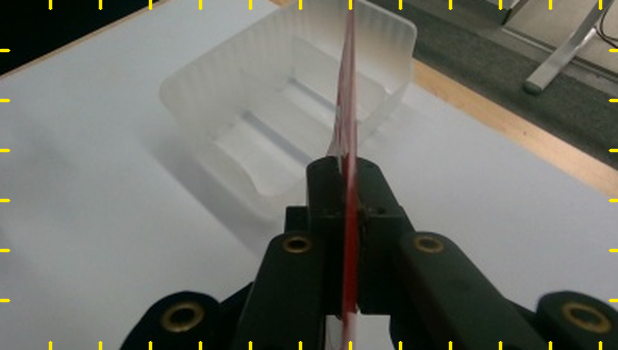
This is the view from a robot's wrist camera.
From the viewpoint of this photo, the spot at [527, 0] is 160.1 centimeters away.
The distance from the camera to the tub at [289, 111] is 34.8 centimeters.
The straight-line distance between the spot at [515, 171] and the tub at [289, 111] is 24.1 centimeters.
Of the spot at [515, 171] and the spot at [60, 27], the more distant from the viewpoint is the spot at [60, 27].
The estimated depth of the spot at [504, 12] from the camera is 149.1 centimeters.
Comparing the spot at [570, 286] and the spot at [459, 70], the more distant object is the spot at [459, 70].
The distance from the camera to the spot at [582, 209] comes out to 35.0 centimeters.
